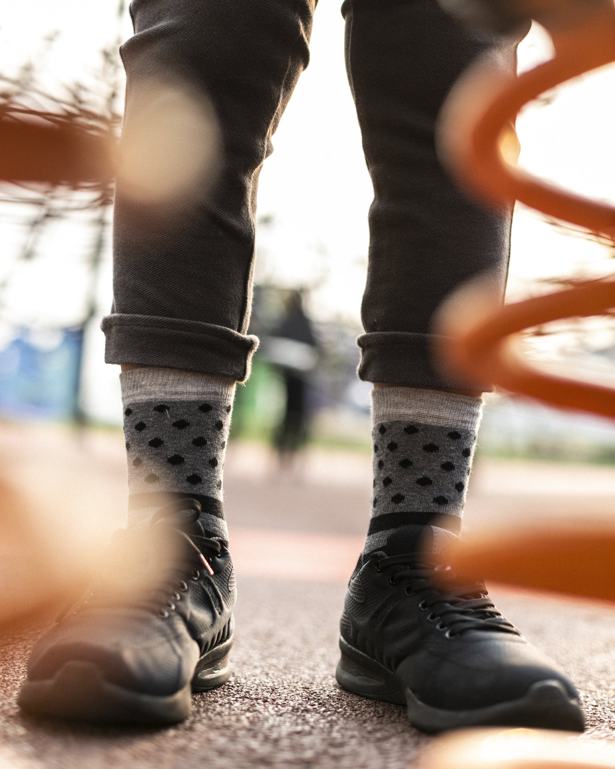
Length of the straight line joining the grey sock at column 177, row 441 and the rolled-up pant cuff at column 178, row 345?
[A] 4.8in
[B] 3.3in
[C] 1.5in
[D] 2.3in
[B] 3.3in
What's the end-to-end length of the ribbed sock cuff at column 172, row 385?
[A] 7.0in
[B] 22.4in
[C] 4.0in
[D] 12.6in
[C] 4.0in
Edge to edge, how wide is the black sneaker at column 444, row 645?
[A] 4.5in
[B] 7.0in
[A] 4.5in
